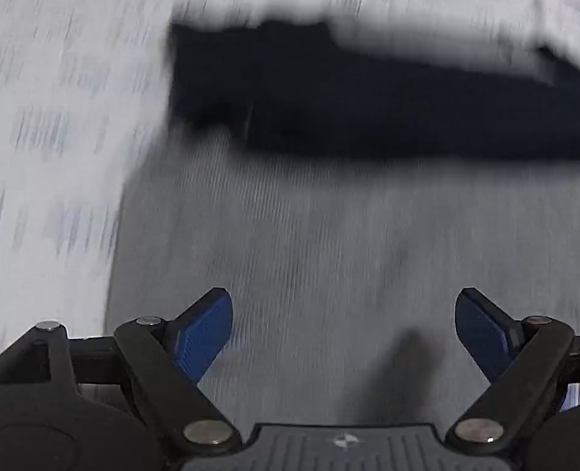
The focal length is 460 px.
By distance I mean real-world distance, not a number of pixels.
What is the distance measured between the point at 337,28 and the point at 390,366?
27.0cm

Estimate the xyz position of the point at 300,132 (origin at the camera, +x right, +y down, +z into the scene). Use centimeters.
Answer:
(0.5, -5.0, 22.3)

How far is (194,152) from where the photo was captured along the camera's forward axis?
8.23 inches

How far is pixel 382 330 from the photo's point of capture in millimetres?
162

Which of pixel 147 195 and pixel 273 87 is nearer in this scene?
pixel 147 195

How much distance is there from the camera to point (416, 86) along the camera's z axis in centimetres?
27.0

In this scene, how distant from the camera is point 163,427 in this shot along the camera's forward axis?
0.223ft

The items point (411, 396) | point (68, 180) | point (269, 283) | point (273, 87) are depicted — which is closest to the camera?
point (411, 396)

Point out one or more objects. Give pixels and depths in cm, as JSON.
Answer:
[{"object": "dark navy garment", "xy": [412, 109], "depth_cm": 25.0}, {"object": "grey knit", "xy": [412, 245], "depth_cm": 19.2}, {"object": "sheet", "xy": [11, 121], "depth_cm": 21.8}]

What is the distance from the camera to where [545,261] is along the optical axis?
0.645ft

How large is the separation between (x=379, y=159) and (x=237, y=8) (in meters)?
0.211

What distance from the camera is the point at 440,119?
248 mm

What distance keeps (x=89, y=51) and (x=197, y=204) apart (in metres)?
0.173

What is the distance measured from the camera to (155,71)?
26.9 centimetres

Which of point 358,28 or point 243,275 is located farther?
point 358,28

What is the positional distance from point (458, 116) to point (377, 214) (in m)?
0.100

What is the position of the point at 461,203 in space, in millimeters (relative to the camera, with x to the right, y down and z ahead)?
(84, -15, 216)

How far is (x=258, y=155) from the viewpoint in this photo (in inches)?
8.49
